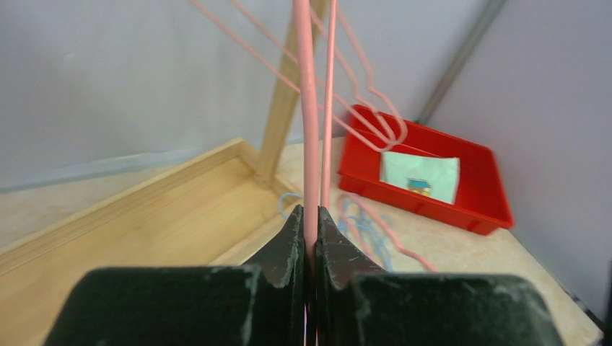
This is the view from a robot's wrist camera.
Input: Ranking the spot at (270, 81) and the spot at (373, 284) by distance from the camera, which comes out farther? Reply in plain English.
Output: As for the spot at (270, 81) and the spot at (373, 284), the farther away is the spot at (270, 81).
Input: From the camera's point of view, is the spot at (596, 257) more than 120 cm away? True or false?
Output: False.
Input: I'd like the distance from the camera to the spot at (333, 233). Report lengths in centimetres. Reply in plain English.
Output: The distance from the camera to the spot at (333, 233) is 10.6 cm.
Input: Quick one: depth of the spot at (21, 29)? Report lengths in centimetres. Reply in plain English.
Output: The distance from the camera to the spot at (21, 29) is 45.2 cm.
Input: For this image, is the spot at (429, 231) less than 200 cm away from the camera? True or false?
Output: True.
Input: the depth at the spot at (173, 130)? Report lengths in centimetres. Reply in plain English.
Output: The distance from the camera to the spot at (173, 130) is 69.9 cm.
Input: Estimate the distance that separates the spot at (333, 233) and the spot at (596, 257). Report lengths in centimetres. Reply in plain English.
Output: The estimated distance from the spot at (596, 257) to the spot at (333, 233) is 93.9 cm.
